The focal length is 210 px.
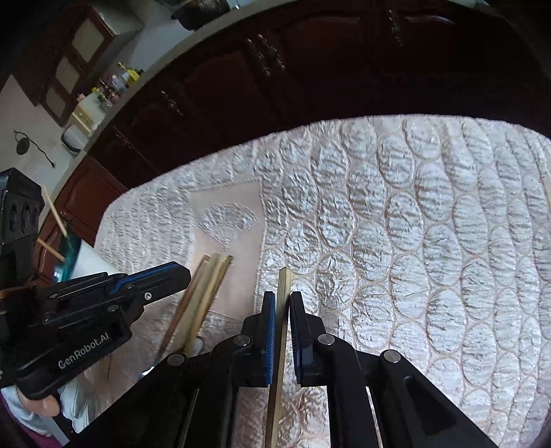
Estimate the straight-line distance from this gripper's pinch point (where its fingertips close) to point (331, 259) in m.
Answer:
0.055

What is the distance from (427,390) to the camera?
43 millimetres

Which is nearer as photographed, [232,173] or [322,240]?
[322,240]

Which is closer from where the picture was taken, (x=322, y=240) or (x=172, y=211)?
(x=322, y=240)

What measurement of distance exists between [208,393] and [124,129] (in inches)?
45.58

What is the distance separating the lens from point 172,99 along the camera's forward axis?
0.611 metres

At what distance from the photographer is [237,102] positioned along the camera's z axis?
0.639 m

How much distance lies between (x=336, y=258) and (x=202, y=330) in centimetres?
13.7

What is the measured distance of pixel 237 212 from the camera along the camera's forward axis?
0.676ft

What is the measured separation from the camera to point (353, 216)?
0.155m

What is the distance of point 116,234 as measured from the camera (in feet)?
1.043

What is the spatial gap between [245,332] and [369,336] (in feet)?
0.286

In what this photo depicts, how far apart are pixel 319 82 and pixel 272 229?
0.638 metres

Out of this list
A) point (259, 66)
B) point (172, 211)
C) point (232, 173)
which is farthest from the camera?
point (259, 66)

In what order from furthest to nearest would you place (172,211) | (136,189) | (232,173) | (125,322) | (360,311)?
(136,189), (172,211), (232,173), (360,311), (125,322)

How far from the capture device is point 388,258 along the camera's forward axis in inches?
5.42

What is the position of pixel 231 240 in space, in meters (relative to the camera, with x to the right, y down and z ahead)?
(-0.046, -0.004, 0.208)

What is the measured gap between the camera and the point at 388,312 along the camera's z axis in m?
0.124

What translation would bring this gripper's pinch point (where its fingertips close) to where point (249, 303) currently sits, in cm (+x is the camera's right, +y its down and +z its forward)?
(-2.4, 1.2, 4.3)

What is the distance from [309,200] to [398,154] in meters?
0.084

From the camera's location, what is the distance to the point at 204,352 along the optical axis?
0.551 ft

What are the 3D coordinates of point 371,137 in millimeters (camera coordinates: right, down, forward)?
(76, -87, 145)

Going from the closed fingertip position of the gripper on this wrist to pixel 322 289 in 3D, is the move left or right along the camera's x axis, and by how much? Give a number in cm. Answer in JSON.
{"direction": "right", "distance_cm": 3.2}

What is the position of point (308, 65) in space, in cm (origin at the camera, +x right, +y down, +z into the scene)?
(9.7, -56.2, 48.6)

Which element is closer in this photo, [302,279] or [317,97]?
[302,279]

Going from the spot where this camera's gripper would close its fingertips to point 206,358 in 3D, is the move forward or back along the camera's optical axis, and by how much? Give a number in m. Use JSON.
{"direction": "back", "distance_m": 0.060}

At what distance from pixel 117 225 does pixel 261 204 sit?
0.313 meters
